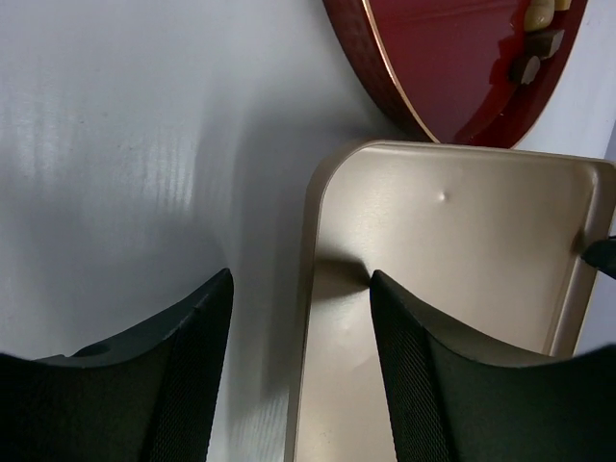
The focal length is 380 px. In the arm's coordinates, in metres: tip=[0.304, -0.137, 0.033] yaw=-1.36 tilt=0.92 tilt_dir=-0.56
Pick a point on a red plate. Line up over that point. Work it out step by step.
Red plate: pixel (433, 60)
Going straight down, the gripper lands at: (300, 279)
Error right in the image ≈ 0.111 m
Error up in the image ≈ 0.095 m
Image right, in the arm's axes = (cos(yaw), sin(yaw)) = (cos(-1.36), sin(-1.36)) = (0.209, -0.978)
Image up, in the arm's axes = (-sin(yaw), cos(yaw)) = (0.978, 0.209)
Move = error right * image right + error up * image up = 0.111 * (0.209, -0.978) + 0.095 * (0.978, 0.209) = (0.116, -0.089) m
Target = tip + move = (0.304, -0.137) + (0.116, -0.089) = (0.420, -0.226) m
Length of the move = sqrt(0.116^2 + (-0.089)^2) = 0.146 m
Lined up before moving (within 0.02 m)? 0.146 >= 0.02, so no
